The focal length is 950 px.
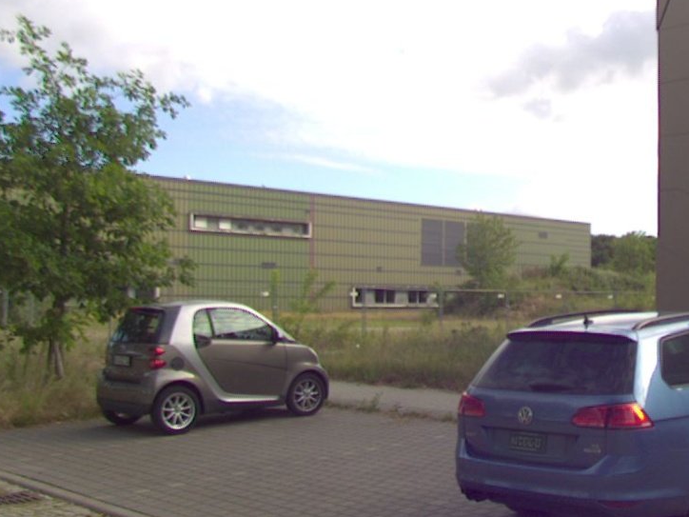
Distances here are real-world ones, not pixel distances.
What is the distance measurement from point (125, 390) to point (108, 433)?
2.91 ft

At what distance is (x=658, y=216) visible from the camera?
20.9m

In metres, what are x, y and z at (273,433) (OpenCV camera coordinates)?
(-0.80, 2.04, 11.71)

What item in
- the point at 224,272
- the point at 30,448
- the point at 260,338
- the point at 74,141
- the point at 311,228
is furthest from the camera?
the point at 311,228

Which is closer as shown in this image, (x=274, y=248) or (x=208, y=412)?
(x=208, y=412)

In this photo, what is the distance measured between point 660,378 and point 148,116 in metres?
11.0

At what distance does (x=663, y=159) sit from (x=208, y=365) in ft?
42.3

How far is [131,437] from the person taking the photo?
11.9 meters

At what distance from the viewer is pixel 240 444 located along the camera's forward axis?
10.9m

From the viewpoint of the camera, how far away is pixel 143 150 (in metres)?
15.7

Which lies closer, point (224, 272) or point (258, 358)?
point (258, 358)

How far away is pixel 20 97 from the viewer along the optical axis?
15.3 meters

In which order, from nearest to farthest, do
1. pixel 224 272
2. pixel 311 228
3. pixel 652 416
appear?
pixel 652 416
pixel 224 272
pixel 311 228

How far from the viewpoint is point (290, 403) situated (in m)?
12.8

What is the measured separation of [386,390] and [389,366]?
1126 millimetres

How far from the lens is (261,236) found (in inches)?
3072

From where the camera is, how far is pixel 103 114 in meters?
15.3

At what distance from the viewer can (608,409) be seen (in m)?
5.34

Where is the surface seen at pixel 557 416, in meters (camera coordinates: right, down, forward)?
(1.29, 0.94, 5.63)

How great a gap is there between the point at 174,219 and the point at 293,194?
64.8m

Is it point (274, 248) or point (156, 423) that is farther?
point (274, 248)

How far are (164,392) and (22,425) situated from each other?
2.42 meters

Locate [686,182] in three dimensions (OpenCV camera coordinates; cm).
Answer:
(760, -167, 2027)
